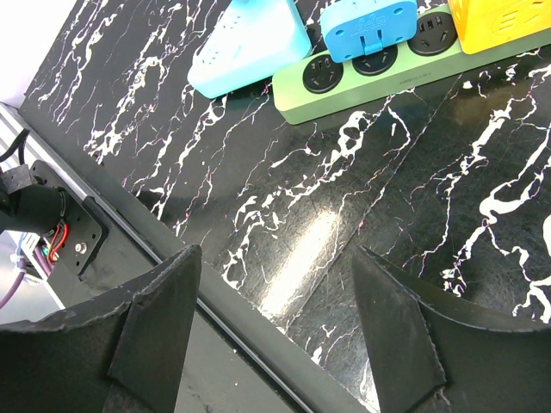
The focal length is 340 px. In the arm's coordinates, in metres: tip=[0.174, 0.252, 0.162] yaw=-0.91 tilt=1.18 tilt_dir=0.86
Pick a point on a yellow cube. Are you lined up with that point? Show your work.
Yellow cube: at (486, 23)
Where the gripper would land if lowered straight down: (354, 275)
Gap right in the picture ≈ 0.112 m
Gap up in the picture ≈ 0.149 m
Picture right, in the arm's axes = (cos(yaw), sin(yaw)) = (cos(-0.91), sin(-0.91)) = (0.614, -0.790)
Picture up, in the arm's axes = (-sin(yaw), cos(yaw)) = (0.790, 0.614)
Move = gap right * picture right + gap up * picture up = 0.112 * (0.614, -0.790) + 0.149 * (0.790, 0.614) = (0.186, 0.003) m
Goal = tip + move = (0.174, 0.252) + (0.186, 0.003) = (0.360, 0.255) m
Length of the move = sqrt(0.186^2 + 0.003^2) = 0.186 m
Lined up (within 0.02 m)? 0.186 >= 0.02, so no
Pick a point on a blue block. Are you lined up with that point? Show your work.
Blue block: at (259, 36)
Where the gripper would land if lowered straight down: (354, 275)
Gap right in the picture ≈ -0.059 m
Gap up in the picture ≈ 0.216 m
Picture right, in the arm's axes = (cos(yaw), sin(yaw)) = (cos(-0.91), sin(-0.91)) = (0.614, -0.790)
Picture up, in the arm's axes = (-sin(yaw), cos(yaw)) = (0.790, 0.614)
Move = gap right * picture right + gap up * picture up = -0.059 * (0.614, -0.790) + 0.216 * (0.790, 0.614) = (0.134, 0.179) m
Goal = tip + move = (0.174, 0.252) + (0.134, 0.179) = (0.308, 0.431) m
Length of the move = sqrt(0.134^2 + 0.179^2) = 0.224 m
Lined up (within 0.02 m)? 0.224 >= 0.02, so no
